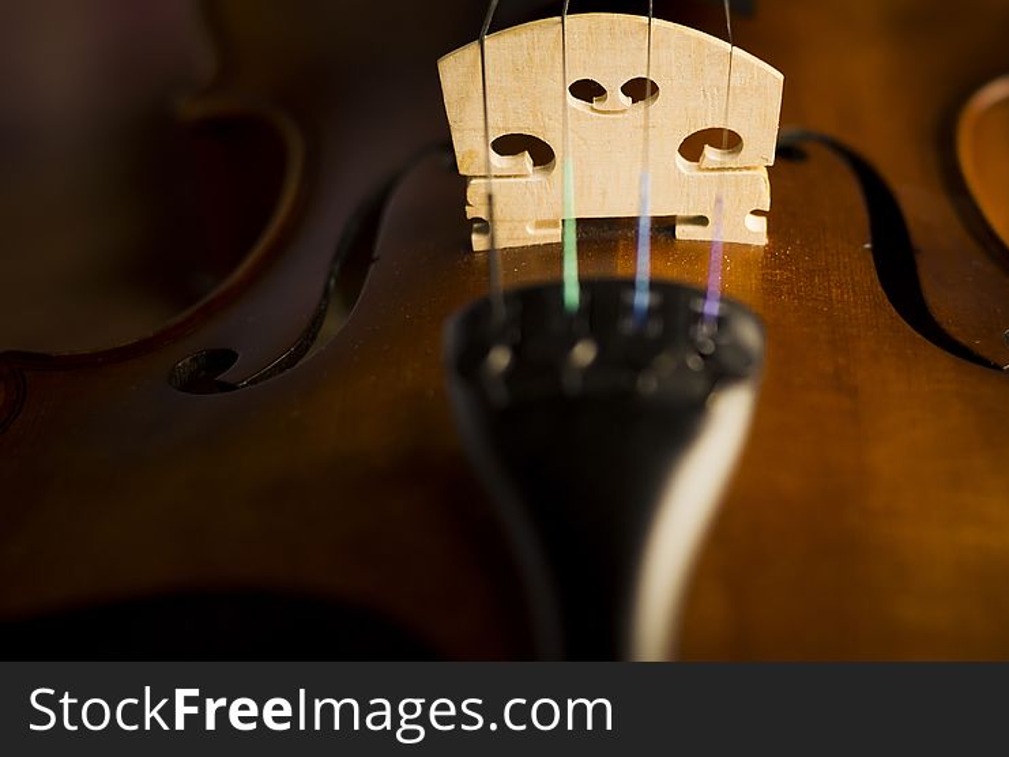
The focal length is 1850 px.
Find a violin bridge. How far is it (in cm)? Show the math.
Location: (614, 128)
Opposite edges: (448, 117), (775, 136)
Span in the image = sqrt((775 - 448)^2 + (136 - 117)^2) = 328 px
Actual span ≈ 4.5 cm
Depth = focal length * actual span / span in the image = 1850 * 4.5 / 328 = 25.4 cm
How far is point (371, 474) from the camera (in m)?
0.222
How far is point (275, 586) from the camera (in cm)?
21.4
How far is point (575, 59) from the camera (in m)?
0.249
